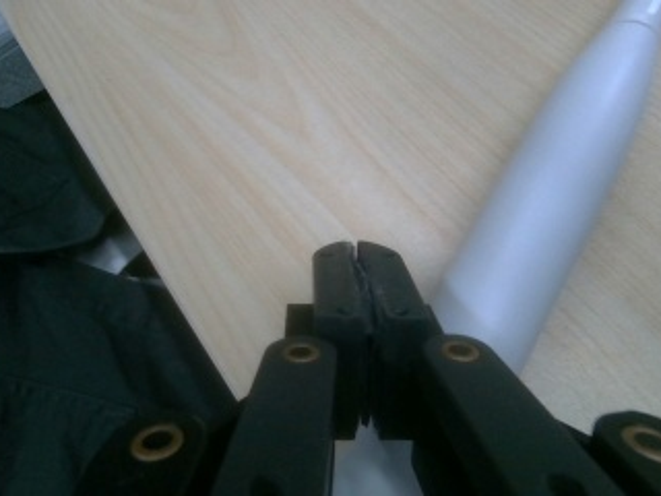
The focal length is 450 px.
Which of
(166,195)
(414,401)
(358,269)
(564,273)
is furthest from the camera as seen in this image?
(166,195)

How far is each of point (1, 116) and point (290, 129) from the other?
0.247 m

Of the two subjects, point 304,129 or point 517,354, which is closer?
point 517,354

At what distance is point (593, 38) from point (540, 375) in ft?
0.360

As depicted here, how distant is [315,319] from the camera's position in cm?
7.7

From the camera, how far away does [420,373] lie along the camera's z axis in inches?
2.76

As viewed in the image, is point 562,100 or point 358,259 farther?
point 562,100

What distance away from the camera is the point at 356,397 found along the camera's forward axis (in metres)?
0.077

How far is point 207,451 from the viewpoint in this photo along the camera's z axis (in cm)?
5.5

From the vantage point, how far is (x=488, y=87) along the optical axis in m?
0.146

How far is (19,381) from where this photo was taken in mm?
188

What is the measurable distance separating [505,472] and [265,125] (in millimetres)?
129

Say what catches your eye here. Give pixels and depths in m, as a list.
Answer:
- toothbrush (552,195): 0.121 m

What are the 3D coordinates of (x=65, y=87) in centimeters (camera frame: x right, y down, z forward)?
(-10.3, -6.2, 16.8)

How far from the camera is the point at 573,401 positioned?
4.41 inches

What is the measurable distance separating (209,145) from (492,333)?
108mm

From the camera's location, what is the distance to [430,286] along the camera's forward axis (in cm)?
12.0

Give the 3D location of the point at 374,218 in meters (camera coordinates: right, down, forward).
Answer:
(0.013, -0.009, 0.135)
